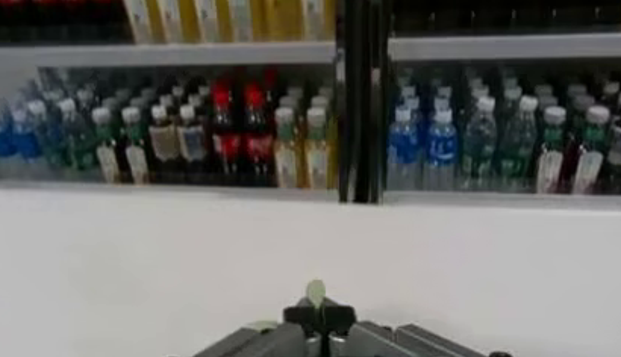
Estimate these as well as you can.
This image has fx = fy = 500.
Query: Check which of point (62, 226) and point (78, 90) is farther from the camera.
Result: Probably point (78, 90).
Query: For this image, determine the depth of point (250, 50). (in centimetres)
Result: Estimated at 101.7 centimetres.
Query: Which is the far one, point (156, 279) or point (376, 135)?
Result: Point (376, 135), it's more distant.
